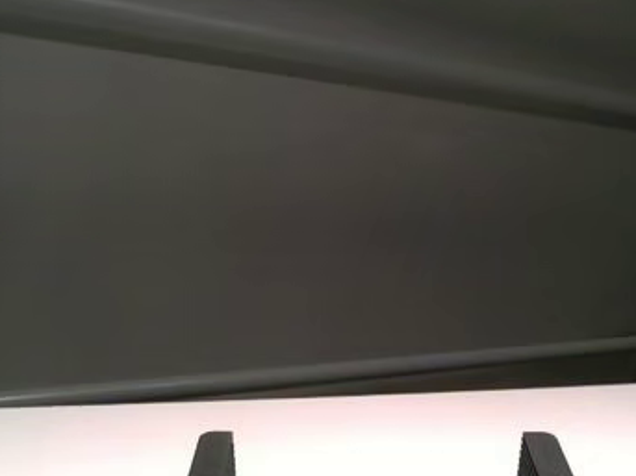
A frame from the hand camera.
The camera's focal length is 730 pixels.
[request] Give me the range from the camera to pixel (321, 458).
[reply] In camera coordinates, pixel (321, 458) has a depth of 40.7 centimeters.
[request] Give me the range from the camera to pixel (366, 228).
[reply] In camera coordinates, pixel (366, 228) has a depth of 103.2 centimeters.
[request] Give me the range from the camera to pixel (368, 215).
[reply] In camera coordinates, pixel (368, 215) has a depth of 102.8 centimeters.
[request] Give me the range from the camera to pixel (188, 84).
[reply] In camera coordinates, pixel (188, 84) has a depth of 85.4 centimeters.
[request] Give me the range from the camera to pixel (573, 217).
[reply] In camera coordinates, pixel (573, 217) has a depth of 124.4 centimeters.
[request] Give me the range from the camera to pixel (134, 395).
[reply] In camera coordinates, pixel (134, 395) has a depth of 71.8 centimeters.
